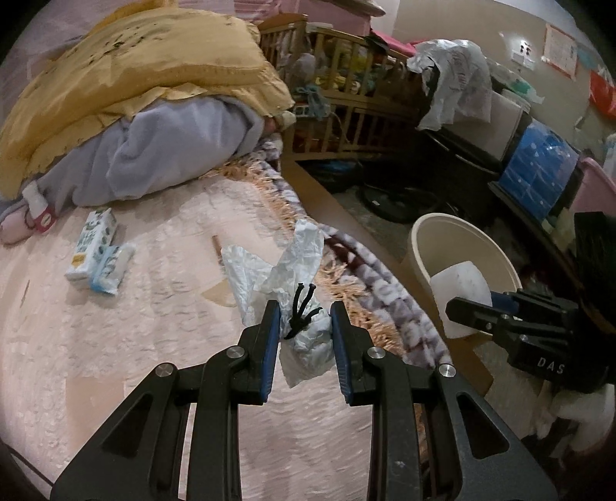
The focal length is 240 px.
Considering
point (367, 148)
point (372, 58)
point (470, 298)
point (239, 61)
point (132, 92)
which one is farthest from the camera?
point (367, 148)

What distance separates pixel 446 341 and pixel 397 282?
0.093 metres

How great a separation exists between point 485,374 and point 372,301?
0.178 m

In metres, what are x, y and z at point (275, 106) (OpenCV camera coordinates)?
(-0.050, -0.250, 0.353)

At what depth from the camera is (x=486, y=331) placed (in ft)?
0.398

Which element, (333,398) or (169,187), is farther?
(169,187)

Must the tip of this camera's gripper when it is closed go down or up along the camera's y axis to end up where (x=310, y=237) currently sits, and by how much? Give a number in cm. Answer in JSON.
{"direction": "up", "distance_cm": 4.2}

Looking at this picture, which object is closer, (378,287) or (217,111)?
(378,287)

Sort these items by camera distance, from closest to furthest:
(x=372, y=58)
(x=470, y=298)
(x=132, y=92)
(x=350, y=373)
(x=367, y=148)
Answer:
(x=350, y=373) → (x=470, y=298) → (x=132, y=92) → (x=372, y=58) → (x=367, y=148)

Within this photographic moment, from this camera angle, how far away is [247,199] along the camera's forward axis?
32.3cm

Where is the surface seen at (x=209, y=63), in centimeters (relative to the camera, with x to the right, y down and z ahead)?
(-15.1, -29.7, 26.5)

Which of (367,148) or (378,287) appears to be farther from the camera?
(367,148)

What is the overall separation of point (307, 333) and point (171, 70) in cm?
39.9

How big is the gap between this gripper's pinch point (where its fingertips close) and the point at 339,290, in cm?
11.8

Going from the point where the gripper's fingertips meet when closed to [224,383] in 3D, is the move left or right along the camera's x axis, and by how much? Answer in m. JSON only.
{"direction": "left", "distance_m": 0.025}

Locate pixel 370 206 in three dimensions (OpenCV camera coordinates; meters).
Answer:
(0.346, -0.238, 1.200)

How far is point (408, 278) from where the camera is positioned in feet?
0.932

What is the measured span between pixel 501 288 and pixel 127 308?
0.618 metres

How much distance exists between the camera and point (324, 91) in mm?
826

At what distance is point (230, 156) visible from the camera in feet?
1.196

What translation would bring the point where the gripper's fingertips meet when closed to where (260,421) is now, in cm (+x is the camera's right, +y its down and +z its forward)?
(-3.4, 9.6, 1.7)

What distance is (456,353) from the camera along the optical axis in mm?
209

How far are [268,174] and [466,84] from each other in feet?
3.145

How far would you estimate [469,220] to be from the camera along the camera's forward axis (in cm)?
92.6

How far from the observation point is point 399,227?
3.741 feet

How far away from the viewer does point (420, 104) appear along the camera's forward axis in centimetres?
102.8

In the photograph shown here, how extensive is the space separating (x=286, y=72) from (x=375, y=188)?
31.91 inches
